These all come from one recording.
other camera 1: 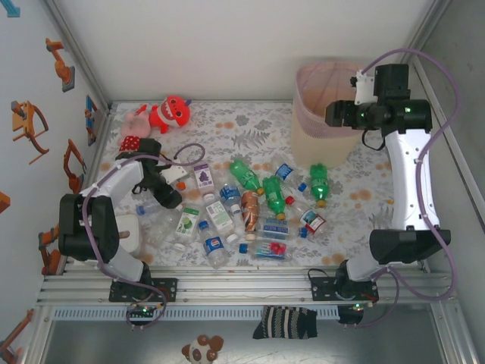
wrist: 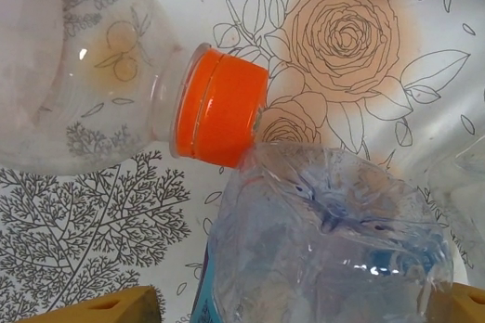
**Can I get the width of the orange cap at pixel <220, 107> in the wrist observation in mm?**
19

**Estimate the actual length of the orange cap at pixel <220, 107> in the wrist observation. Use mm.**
30

